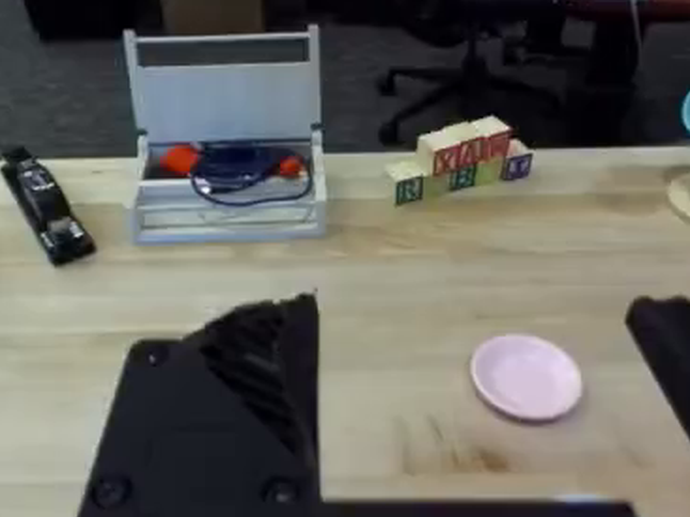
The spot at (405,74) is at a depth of 267.8 centimetres.
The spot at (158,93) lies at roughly 65.4 centimetres from the camera.
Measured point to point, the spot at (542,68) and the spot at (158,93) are 249.0 centimetres apart.
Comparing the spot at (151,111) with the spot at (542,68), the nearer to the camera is the spot at (151,111).
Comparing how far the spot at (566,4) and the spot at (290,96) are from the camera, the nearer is the spot at (290,96).
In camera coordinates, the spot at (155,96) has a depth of 65.6 centimetres.
